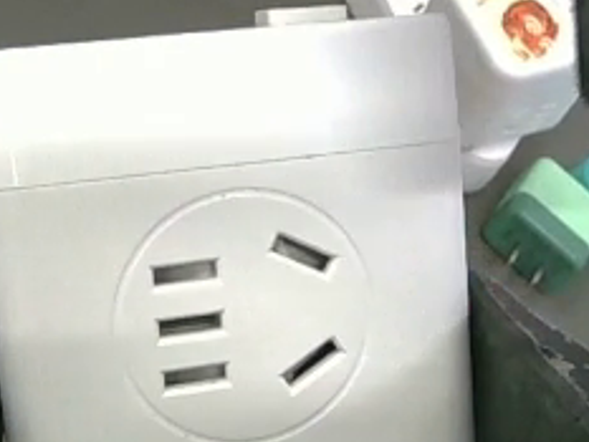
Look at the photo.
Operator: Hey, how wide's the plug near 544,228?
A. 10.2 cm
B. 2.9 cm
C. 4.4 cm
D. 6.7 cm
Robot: C. 4.4 cm
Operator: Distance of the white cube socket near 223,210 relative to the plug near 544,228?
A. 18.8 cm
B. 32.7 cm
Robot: B. 32.7 cm
